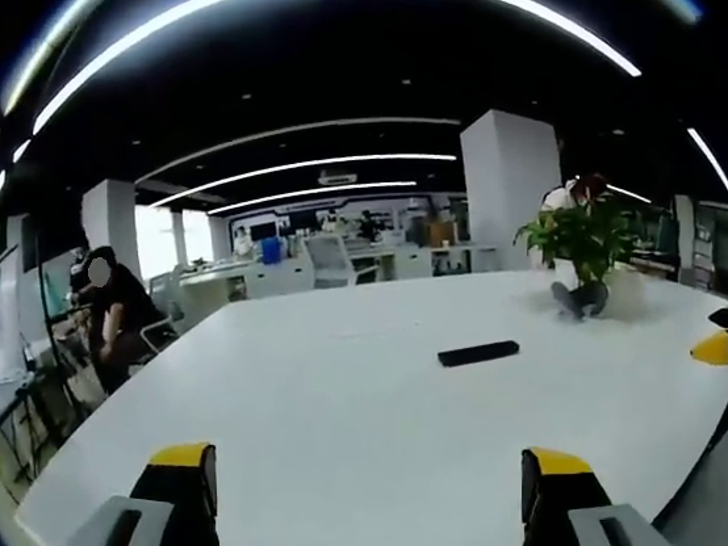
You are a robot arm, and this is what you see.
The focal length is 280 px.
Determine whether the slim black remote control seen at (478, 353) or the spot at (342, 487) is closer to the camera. The spot at (342, 487)
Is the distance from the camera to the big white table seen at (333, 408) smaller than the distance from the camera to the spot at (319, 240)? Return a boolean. True
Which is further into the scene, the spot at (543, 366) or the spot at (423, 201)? The spot at (423, 201)
